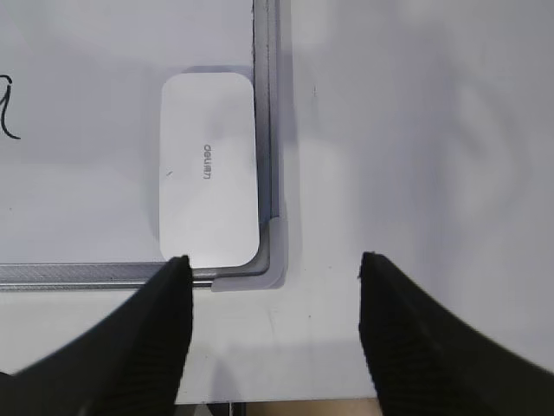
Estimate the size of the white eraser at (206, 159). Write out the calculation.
Actual size: about 12.9 cm
Edges: (203, 74), (211, 267)
Size in pixels = sqrt((211 - 203)^2 + (267 - 74)^2) = 193 px
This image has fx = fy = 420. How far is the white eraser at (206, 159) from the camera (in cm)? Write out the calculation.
Depth = focal length * actual size / size in pixels = 420 * 12.9 / 193 = 28.1 cm
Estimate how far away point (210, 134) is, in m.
0.274
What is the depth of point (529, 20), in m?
0.352
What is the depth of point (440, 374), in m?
0.072
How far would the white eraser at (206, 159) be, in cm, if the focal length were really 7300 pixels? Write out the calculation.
Depth = focal length * actual size / size in pixels = 7300 * 12.9 / 193 = 487.9 cm
